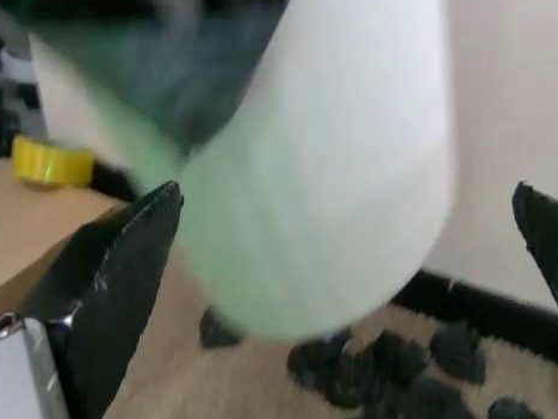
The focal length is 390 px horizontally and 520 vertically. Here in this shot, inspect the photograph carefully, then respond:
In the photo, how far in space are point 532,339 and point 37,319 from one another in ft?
1.773

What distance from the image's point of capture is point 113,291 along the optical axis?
8.5 cm

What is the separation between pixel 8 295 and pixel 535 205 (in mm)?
564

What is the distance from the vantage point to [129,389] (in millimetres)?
450

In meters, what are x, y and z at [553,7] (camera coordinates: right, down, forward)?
(0.263, -0.145, 0.346)

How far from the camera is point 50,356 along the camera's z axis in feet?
0.229

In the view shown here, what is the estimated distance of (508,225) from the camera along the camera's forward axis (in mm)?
435

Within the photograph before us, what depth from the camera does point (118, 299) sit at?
8.6cm

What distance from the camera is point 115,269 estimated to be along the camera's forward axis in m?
0.085

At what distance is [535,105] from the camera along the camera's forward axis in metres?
0.380

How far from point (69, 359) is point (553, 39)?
440 millimetres

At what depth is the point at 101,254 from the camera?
8.3cm

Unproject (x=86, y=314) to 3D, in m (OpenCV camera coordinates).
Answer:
(-0.036, 0.015, 0.076)

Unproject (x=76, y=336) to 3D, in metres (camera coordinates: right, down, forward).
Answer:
(-0.037, 0.017, 0.073)

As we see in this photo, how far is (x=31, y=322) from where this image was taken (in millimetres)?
71
